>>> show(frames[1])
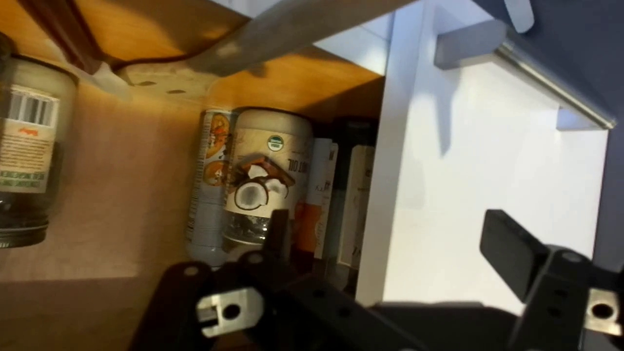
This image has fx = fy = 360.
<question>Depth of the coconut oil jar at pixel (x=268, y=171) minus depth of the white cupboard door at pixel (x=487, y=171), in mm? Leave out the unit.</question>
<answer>82</answer>
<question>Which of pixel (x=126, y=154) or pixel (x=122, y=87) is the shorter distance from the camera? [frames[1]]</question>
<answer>pixel (x=122, y=87)</answer>
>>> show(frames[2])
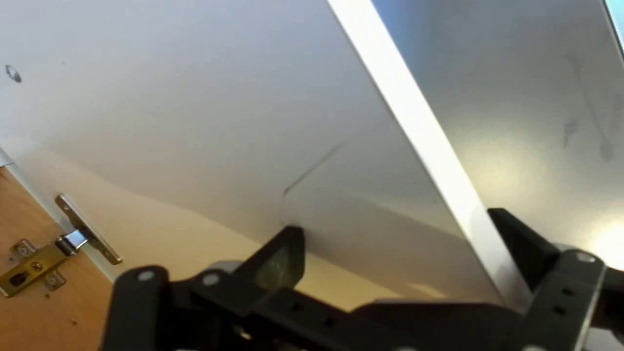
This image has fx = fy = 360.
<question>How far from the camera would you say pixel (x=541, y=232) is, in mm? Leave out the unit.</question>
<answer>351</answer>
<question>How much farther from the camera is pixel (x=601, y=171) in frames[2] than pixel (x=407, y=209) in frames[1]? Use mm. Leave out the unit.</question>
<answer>144</answer>
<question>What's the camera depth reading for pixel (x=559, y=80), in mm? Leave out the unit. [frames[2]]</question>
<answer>306</answer>
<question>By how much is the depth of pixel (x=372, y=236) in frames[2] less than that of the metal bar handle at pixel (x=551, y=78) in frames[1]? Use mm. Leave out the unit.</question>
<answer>71</answer>
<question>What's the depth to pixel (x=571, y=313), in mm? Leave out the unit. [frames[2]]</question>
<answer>83</answer>
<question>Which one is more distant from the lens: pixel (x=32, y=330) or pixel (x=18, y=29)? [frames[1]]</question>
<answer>pixel (x=32, y=330)</answer>
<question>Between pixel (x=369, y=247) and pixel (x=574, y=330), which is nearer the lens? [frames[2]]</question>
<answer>pixel (x=574, y=330)</answer>
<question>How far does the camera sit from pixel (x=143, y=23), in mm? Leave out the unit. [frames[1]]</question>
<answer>167</answer>
